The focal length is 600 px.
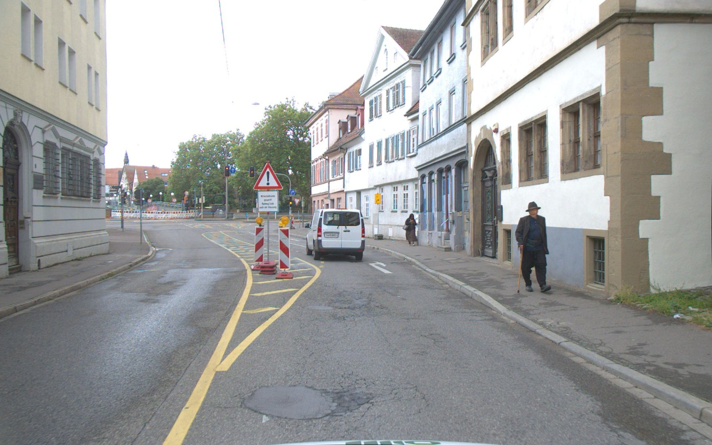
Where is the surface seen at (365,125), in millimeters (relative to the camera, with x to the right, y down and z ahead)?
(302, -6668, 44798)

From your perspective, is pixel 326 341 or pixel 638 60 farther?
pixel 638 60

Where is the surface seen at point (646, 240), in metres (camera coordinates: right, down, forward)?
(4.84, 0.35, 10.18)

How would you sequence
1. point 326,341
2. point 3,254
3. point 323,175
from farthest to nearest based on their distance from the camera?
point 323,175 → point 3,254 → point 326,341

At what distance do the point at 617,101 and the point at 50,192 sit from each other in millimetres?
16400

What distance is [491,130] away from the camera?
18.4 m

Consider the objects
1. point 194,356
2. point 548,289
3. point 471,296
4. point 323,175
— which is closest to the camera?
point 194,356

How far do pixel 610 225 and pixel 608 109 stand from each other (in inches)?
84.1

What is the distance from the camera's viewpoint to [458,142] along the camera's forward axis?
932 inches

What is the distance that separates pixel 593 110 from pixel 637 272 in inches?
118

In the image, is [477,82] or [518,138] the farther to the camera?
[477,82]

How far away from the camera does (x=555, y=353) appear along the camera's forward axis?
720 cm

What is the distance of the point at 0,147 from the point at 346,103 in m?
42.8

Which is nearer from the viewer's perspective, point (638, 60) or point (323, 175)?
point (638, 60)

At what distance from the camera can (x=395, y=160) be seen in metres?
38.4

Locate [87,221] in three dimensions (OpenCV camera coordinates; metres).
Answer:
(-10.33, 0.11, 22.58)

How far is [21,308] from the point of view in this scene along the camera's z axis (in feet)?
33.7

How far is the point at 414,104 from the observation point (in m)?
35.5

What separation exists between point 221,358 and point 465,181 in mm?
18198

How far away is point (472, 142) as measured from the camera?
2096 centimetres

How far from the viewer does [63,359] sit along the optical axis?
6.83 meters

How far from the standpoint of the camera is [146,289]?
44.7ft

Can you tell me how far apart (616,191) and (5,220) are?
46.6 ft
